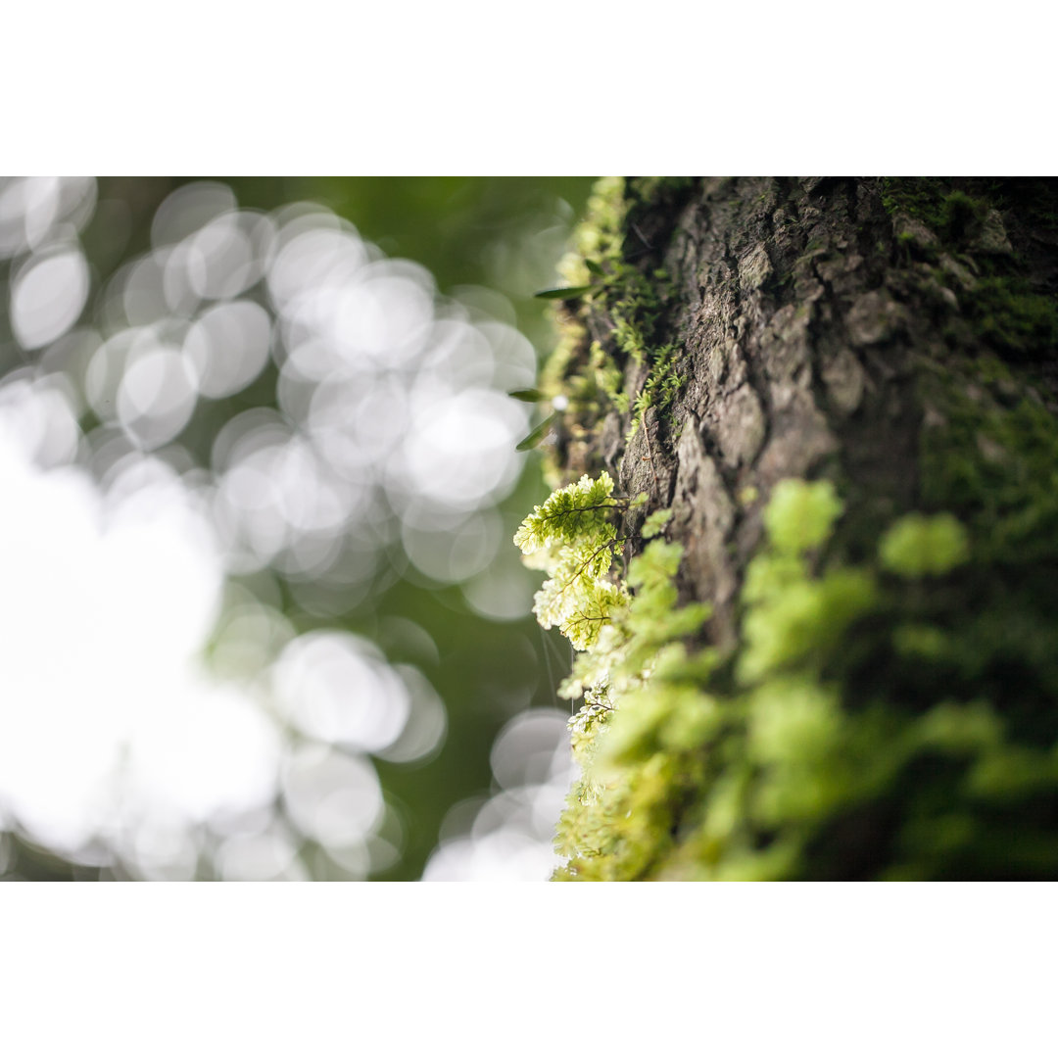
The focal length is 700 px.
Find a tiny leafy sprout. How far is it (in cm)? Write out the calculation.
Pixel: (924, 546)
Endpoints: (878, 552), (968, 540)
Span in pixels = √((968 − 878)² + (552 − 540)²) = 91 px
True span ≈ 2.2 cm
Depth = focal length × true span / span in pixels = 700 × 2.2 / 91 = 16.9 cm
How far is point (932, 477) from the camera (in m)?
0.19
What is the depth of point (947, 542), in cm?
16.9
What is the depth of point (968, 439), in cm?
19.3
